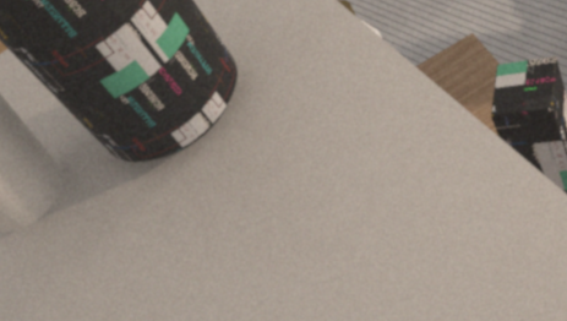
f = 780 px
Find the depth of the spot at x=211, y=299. Around 12.9 inches
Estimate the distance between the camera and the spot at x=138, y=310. Around 13.5 inches
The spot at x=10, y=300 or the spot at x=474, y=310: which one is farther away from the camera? The spot at x=10, y=300
